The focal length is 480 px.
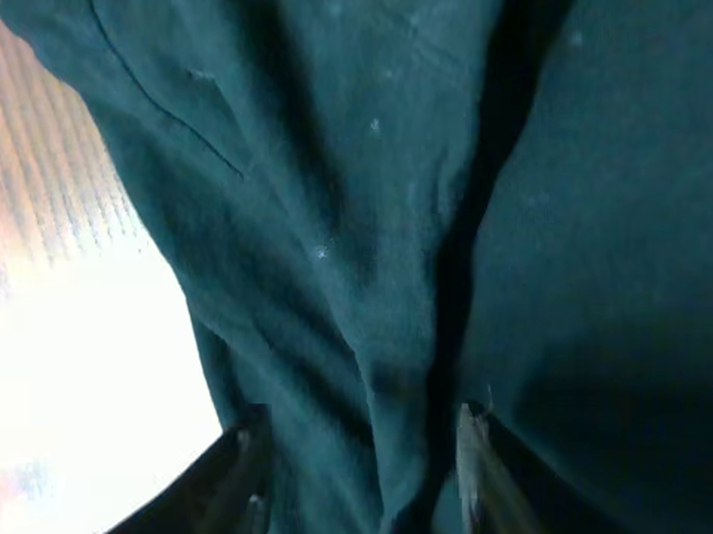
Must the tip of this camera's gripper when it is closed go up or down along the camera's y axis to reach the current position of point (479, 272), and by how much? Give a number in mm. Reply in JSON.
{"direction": "up", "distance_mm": 33}

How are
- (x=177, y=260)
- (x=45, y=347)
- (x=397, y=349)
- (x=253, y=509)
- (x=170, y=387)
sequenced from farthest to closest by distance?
(x=45, y=347) → (x=170, y=387) → (x=177, y=260) → (x=397, y=349) → (x=253, y=509)

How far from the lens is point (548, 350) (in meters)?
0.109

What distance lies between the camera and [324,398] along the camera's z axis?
13.0 centimetres

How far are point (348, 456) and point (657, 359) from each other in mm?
78

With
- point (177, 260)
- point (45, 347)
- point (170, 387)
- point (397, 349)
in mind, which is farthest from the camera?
point (45, 347)

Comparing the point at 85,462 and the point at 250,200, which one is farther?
the point at 85,462

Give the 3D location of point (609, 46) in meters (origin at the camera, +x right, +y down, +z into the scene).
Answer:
(0.052, -0.045, 0.096)

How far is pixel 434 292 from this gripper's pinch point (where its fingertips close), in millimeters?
36

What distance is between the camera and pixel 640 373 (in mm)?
103

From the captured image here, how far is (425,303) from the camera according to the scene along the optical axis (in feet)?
0.359

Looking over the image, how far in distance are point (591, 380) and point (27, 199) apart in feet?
0.657

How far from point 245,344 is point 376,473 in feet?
0.162

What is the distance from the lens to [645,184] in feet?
0.320

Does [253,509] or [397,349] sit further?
[397,349]

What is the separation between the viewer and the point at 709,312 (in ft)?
0.317

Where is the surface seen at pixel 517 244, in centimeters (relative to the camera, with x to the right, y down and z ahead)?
(3.7, -0.5, 10.9)

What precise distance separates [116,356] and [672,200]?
0.174m

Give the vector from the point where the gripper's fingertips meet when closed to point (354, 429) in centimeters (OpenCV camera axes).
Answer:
(-0.2, 0.9, 3.4)

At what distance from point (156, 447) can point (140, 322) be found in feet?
0.145

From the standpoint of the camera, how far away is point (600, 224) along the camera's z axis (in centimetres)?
10.2

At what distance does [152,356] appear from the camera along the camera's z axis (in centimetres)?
16.6

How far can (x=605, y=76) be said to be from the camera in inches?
3.84

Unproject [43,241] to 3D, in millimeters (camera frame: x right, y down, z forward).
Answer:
(-118, -10, 182)

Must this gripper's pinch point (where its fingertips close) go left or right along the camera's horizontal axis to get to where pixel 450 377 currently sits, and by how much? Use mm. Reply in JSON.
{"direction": "right", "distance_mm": 22}

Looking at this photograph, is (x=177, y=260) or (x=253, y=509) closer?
(x=253, y=509)

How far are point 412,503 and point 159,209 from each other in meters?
0.106
